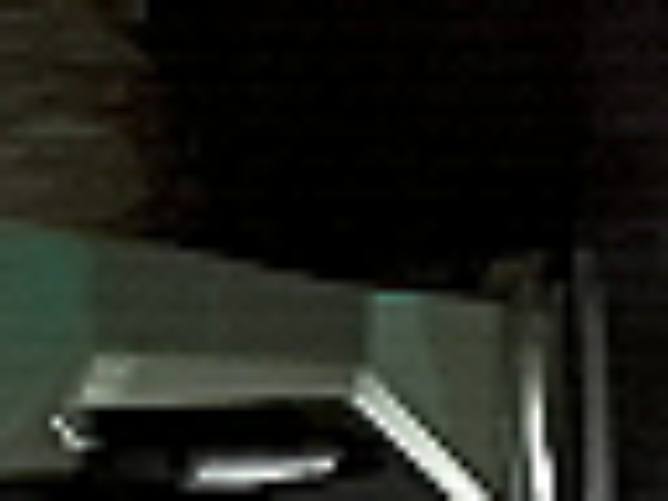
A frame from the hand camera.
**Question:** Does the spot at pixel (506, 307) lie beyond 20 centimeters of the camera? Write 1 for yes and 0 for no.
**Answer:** 1

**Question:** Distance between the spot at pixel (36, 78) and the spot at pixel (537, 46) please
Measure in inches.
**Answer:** 8.7 inches.

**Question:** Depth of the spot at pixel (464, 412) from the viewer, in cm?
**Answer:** 29.5 centimeters.

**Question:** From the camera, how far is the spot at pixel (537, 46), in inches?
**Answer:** 17.3 inches.

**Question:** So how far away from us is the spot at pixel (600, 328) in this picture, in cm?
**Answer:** 34.9 centimeters.

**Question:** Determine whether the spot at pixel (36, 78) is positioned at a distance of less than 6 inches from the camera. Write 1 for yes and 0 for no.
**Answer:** 0

